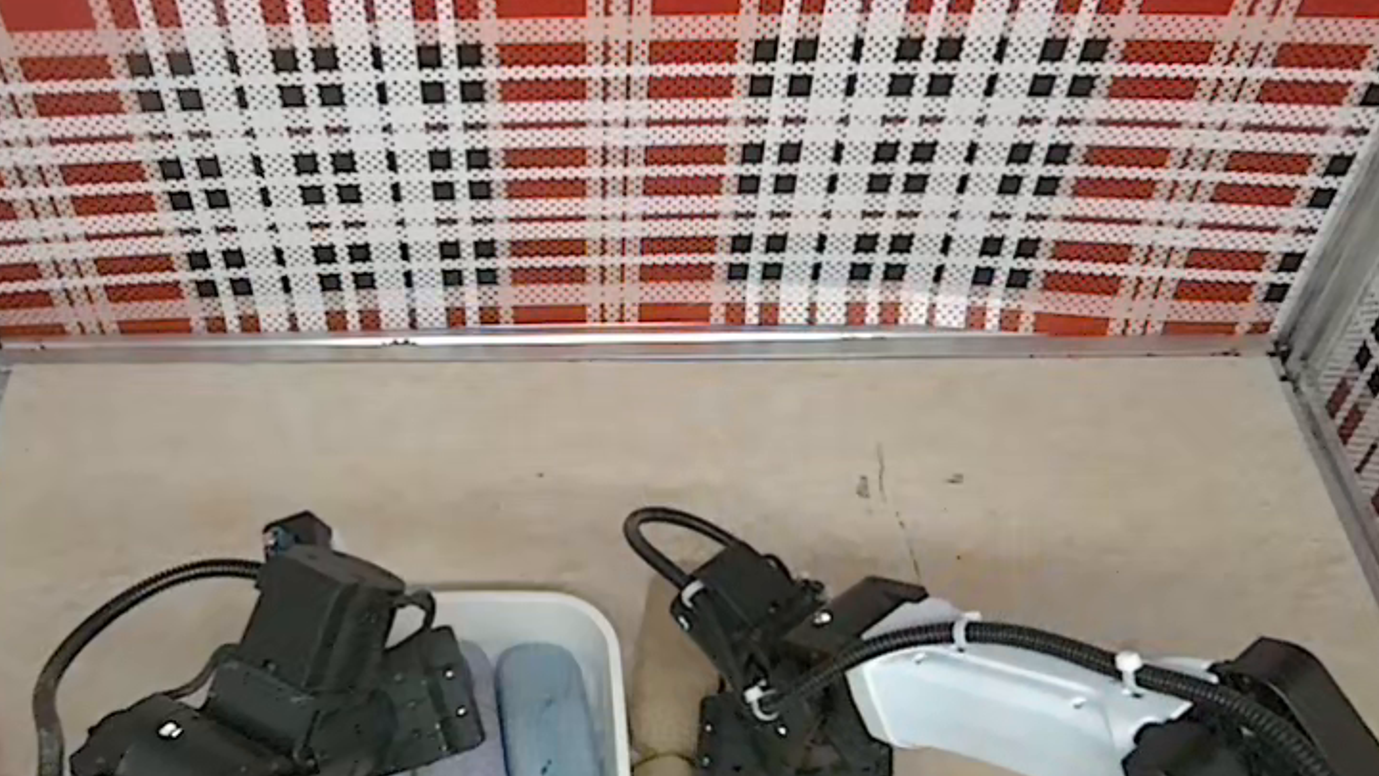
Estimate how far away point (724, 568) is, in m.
0.795
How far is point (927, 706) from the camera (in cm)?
64.8
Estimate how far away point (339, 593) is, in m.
0.616
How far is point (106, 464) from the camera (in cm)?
116.0
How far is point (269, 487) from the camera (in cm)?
115.6
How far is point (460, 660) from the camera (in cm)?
75.9
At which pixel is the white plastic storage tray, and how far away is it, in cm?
(606, 627), 96.5 cm
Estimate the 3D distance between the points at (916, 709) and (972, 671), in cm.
3.9
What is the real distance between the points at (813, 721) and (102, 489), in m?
0.670
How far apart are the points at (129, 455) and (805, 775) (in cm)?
64.6
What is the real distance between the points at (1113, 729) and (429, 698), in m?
0.345
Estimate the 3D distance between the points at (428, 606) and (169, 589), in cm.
16.0
